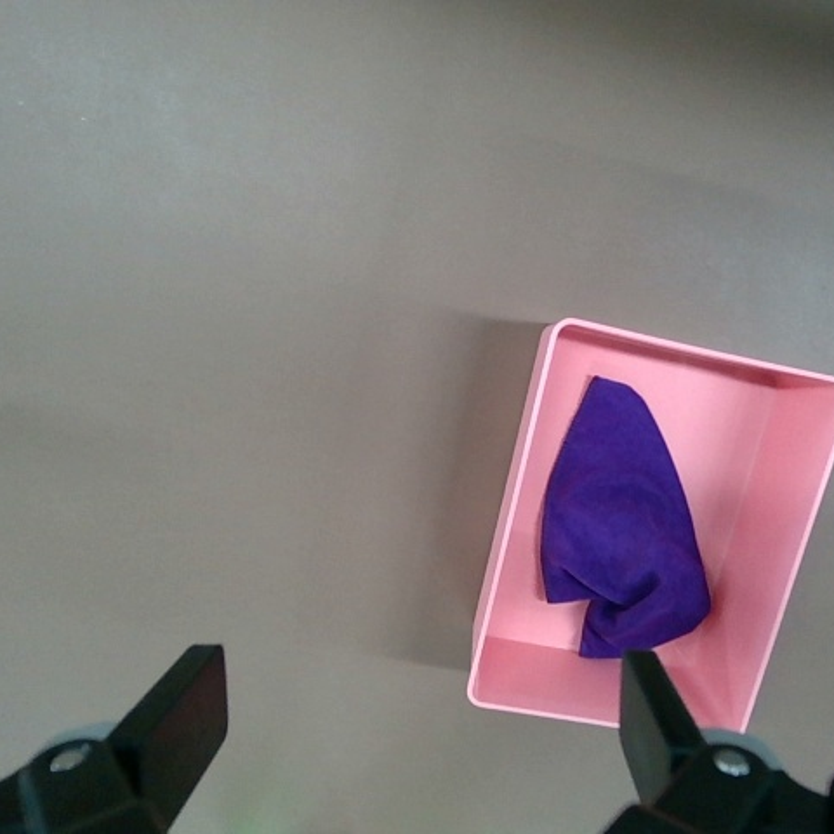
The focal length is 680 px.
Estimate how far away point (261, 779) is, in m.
0.664
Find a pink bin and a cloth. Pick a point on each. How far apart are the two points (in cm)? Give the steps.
Pink bin: pixel (751, 430), depth: about 61.5 cm
Cloth: pixel (619, 548), depth: about 59.3 cm
Offset in the image plane: about 16.3 cm
Depth offset = 61.5 - 59.3 = 2.2 cm
Distance = sqrt(offset in the image plane^2 + depth offset^2) = sqrt(16.3^2 + 2.2^2) = 16.4 cm
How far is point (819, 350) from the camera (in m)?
0.603
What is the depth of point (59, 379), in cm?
57.4
